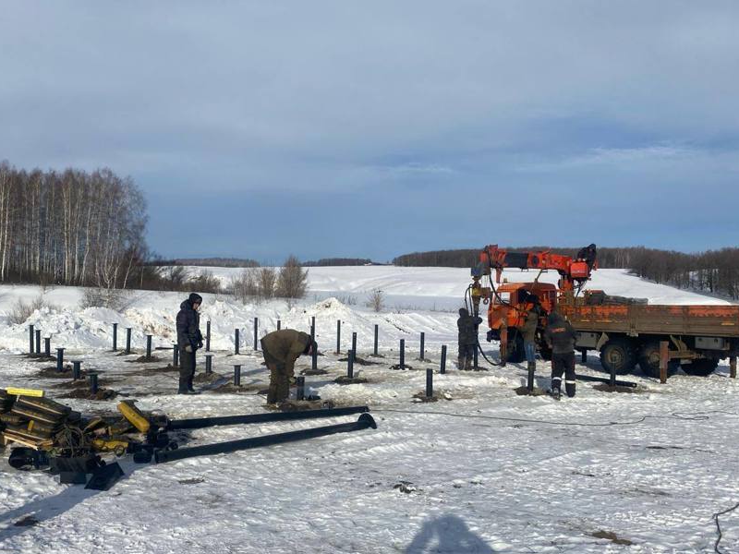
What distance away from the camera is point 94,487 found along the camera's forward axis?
7.09 meters

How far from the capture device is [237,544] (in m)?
5.82

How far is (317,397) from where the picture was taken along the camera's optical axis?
1317cm

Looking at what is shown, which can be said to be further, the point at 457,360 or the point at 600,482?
the point at 457,360

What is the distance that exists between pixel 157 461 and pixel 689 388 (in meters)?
12.1

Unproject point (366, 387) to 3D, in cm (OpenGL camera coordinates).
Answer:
(-6, -214, -1442)

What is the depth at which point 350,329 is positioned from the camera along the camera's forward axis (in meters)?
29.5

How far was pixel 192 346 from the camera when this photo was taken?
44.9ft

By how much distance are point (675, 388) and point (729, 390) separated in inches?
42.8

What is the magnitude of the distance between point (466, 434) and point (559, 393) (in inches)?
164

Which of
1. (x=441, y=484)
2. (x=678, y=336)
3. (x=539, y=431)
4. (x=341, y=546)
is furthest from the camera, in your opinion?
(x=678, y=336)

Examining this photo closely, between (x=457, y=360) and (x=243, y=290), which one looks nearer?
(x=457, y=360)

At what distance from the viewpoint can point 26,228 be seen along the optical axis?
5272 cm

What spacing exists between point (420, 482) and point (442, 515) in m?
1.16

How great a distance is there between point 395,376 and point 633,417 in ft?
20.2

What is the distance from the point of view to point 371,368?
18.8 meters

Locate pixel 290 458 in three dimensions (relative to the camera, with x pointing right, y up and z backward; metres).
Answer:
(-0.93, -2.15, -8.79)

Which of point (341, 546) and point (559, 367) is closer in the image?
point (341, 546)

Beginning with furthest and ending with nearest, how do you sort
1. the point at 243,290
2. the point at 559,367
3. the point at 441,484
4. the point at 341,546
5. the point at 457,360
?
the point at 243,290, the point at 457,360, the point at 559,367, the point at 441,484, the point at 341,546

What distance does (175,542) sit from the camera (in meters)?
5.81

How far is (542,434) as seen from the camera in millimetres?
10736

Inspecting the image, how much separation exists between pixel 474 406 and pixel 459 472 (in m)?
4.82

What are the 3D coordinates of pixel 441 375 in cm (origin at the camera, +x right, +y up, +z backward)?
(166, -228, -1721)
